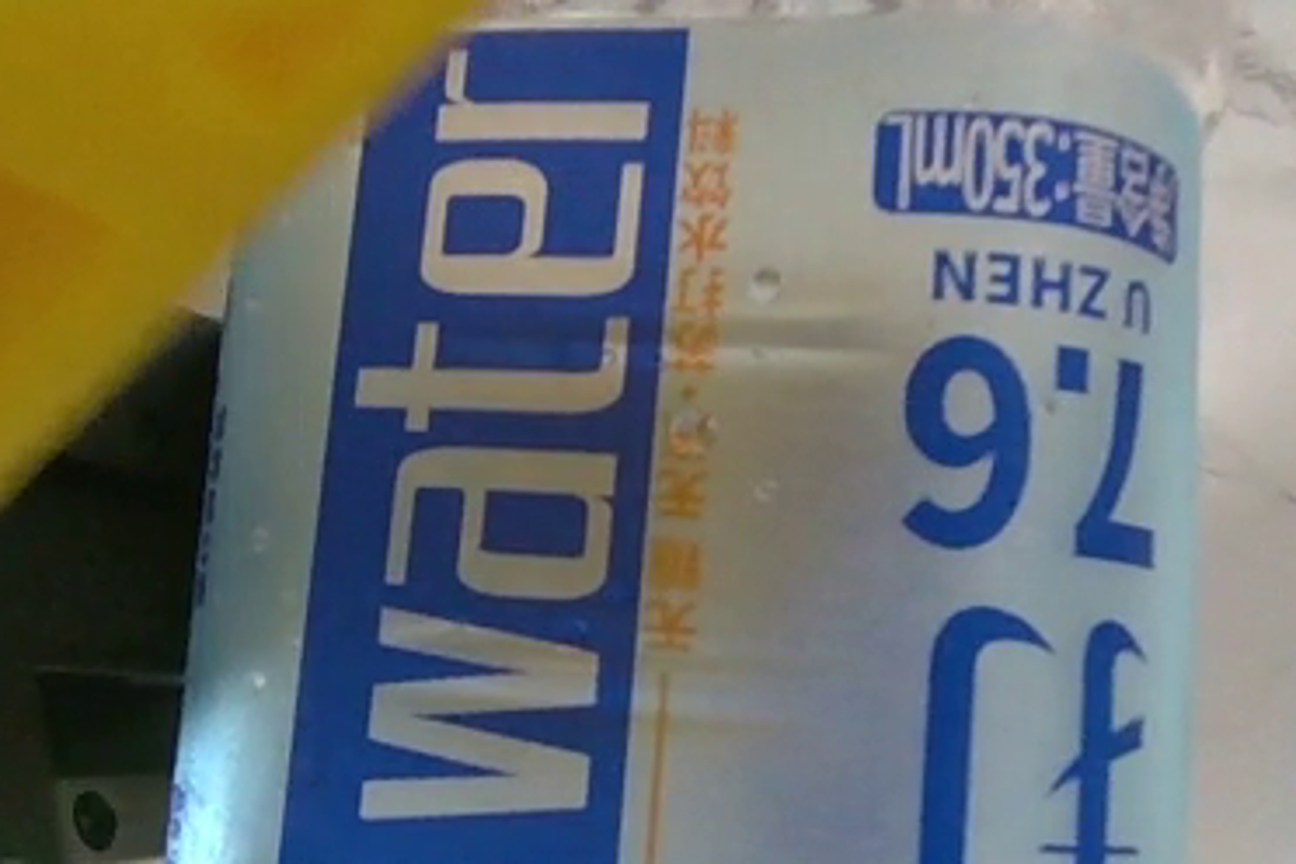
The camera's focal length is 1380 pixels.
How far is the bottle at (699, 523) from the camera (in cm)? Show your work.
Physical size ≈ 4.8 cm
Endpoints: (213, 504), (1191, 544)
Size in the image = √((1191 − 213)² + (544 − 504)²) = 979 px
Depth = focal length × physical size ÷ size in the image = 1380 × 4.8 ÷ 979 = 6.8 cm
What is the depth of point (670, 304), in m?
0.065
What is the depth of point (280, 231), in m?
0.070
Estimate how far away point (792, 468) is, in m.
0.063
